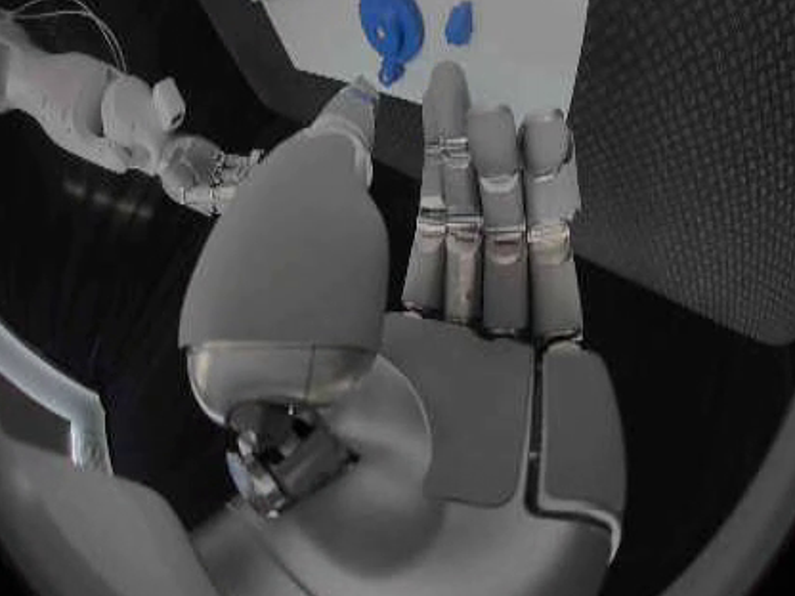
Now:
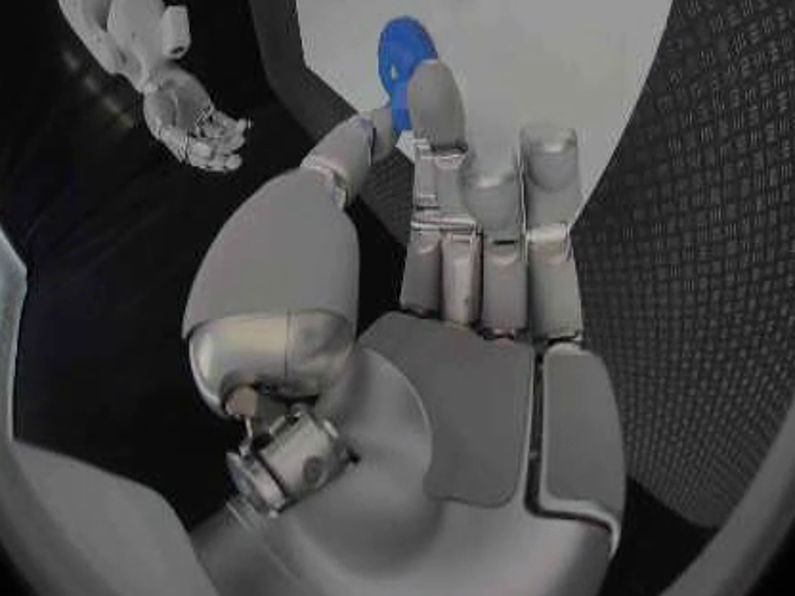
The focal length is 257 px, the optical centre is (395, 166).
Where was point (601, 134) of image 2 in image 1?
[573, 2]
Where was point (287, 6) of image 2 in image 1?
[263, 25]
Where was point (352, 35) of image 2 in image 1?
[333, 19]
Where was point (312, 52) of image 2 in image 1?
[298, 53]
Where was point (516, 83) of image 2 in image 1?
out of view
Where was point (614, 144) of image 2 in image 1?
[587, 6]
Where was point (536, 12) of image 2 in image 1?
out of view
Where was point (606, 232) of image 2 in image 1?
[605, 85]
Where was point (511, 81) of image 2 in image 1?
out of view
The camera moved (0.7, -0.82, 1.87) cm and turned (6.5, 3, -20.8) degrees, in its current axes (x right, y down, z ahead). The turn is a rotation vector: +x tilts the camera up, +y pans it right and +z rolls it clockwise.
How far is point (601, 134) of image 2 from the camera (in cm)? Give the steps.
Match in image 1: (573, 2)
Lens distortion: too large to triangulate
Estimated depth ≈ 10.4 cm
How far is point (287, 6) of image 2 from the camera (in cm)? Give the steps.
Match in image 1: (263, 25)
Lens distortion: too large to triangulate
Estimated depth ≈ 35.2 cm
